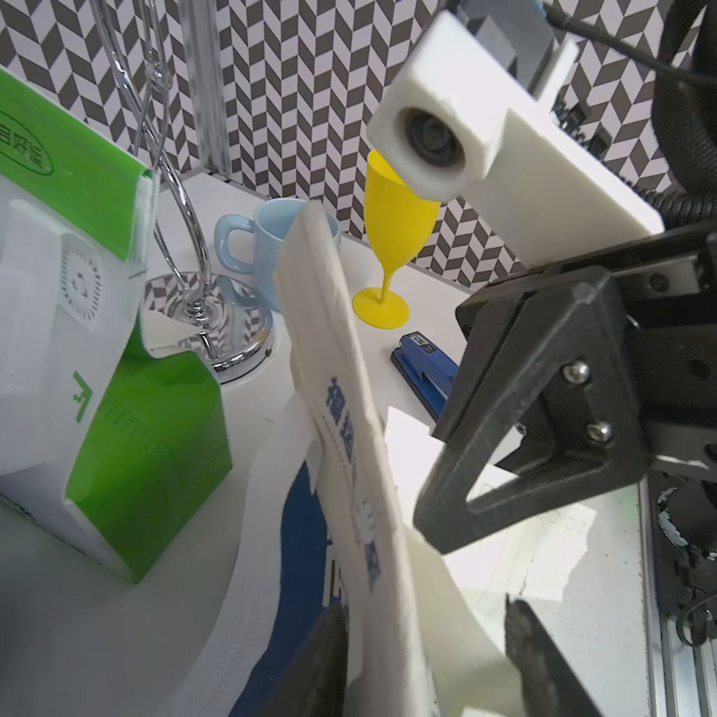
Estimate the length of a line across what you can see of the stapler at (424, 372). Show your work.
Actual span ≈ 5.3 cm
Edges: (409, 384), (448, 356)
Span in pixels = √((448 − 409)² + (384 − 356)²) = 48 px
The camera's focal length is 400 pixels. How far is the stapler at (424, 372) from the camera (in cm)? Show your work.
Distance from the camera = focal length × actual span ÷ span in pixels = 400 × 5.3 ÷ 48 = 44.2 cm
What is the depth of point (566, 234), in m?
0.128
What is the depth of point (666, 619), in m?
0.350
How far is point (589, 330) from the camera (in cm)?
11.6
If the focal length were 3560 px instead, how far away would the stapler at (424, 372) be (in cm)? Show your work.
Distance from the camera = focal length × actual span ÷ span in pixels = 3560 × 5.3 ÷ 48 = 393.1 cm
